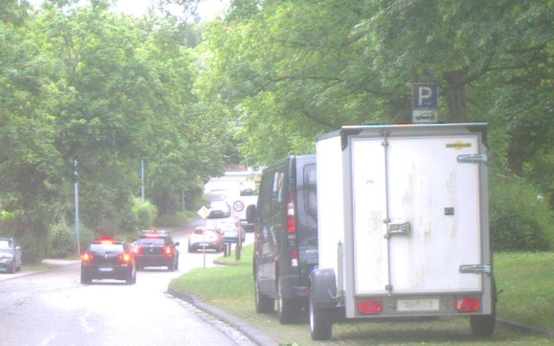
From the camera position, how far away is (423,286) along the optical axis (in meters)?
20.5

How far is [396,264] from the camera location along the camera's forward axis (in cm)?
2047

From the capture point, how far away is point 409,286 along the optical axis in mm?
20404

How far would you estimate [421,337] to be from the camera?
2109 cm

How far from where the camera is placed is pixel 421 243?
67.2ft

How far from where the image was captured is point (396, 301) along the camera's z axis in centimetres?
2038

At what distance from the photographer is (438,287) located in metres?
20.5

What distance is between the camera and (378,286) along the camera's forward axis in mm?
20471
